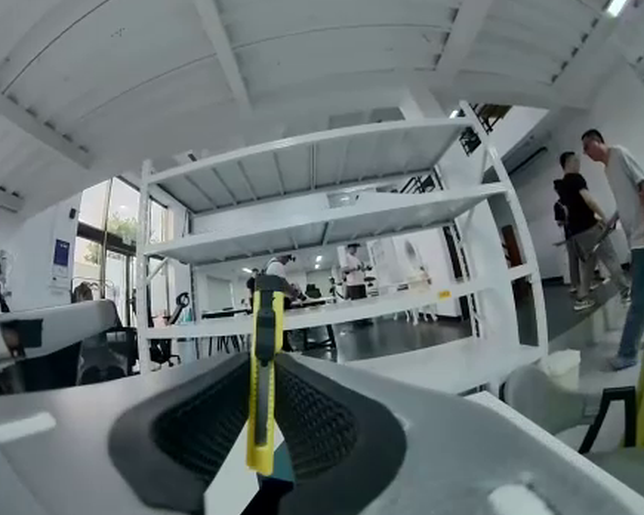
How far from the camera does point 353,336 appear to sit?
3793mm

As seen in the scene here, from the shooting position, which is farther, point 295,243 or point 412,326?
point 412,326

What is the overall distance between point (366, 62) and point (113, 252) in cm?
584.9

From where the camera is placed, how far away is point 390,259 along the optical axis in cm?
513.7

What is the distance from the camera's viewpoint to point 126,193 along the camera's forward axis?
4287mm

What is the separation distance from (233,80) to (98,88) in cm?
112.9

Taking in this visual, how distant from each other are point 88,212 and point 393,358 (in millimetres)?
5682

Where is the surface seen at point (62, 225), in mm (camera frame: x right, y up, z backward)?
(-4378, 505, -2176)

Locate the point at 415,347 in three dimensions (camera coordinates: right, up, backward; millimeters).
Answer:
(1152, -1066, -2647)

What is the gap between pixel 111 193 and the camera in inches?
146.97

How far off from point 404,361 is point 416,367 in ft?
0.445

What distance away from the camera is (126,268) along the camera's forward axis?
410.0 cm

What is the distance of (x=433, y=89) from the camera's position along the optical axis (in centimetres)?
173.0

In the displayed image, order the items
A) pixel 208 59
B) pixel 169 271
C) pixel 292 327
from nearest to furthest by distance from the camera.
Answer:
1. pixel 292 327
2. pixel 208 59
3. pixel 169 271

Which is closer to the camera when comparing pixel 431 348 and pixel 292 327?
pixel 292 327

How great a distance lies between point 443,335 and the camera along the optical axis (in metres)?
2.832

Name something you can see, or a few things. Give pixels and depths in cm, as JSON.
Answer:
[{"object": "small yellow utility knife", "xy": [264, 372], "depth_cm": 10.5}]

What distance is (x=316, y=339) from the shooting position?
3769mm
